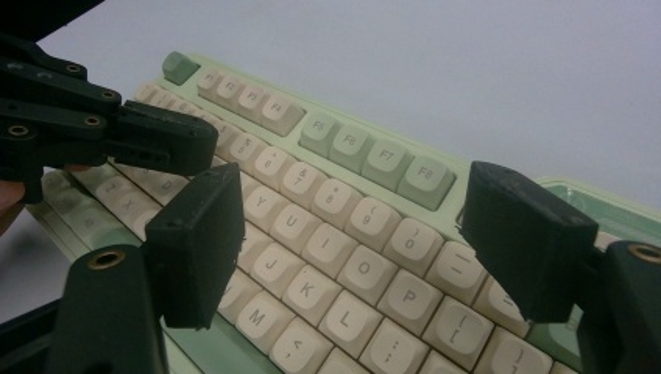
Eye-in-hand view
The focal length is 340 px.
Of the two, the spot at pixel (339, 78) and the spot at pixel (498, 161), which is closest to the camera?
spot at pixel (498, 161)
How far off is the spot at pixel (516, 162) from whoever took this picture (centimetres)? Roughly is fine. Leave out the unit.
18
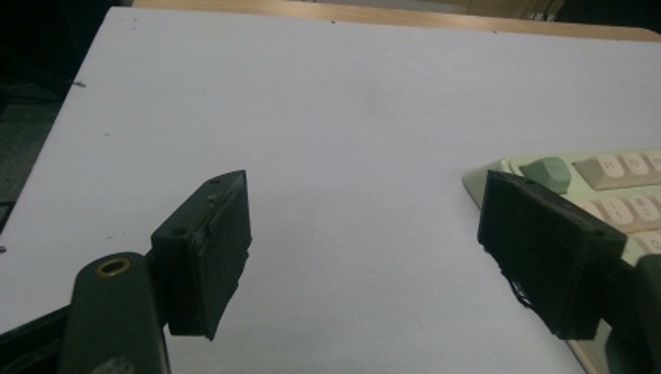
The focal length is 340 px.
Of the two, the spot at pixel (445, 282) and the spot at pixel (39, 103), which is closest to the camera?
spot at pixel (445, 282)
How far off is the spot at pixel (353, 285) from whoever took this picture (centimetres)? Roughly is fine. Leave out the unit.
15
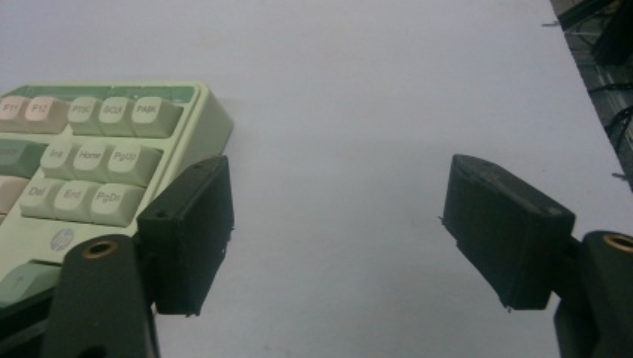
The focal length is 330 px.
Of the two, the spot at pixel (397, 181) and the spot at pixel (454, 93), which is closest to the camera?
spot at pixel (397, 181)
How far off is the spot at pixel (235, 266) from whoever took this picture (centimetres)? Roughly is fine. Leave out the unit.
15
